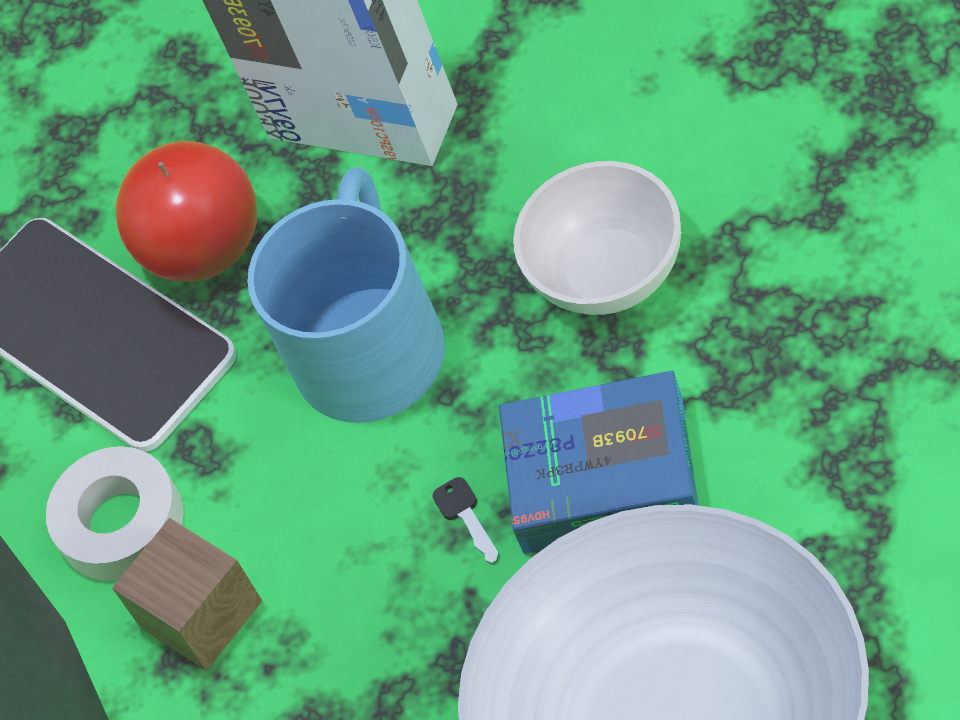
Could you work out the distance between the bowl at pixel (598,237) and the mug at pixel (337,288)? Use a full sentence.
The bowl at pixel (598,237) and the mug at pixel (337,288) are 0.13 meters apart.
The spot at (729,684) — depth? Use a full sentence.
The spot at (729,684) sits 1.40 meters from the camera.
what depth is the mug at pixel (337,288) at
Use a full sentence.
The mug at pixel (337,288) sits 1.55 meters from the camera.
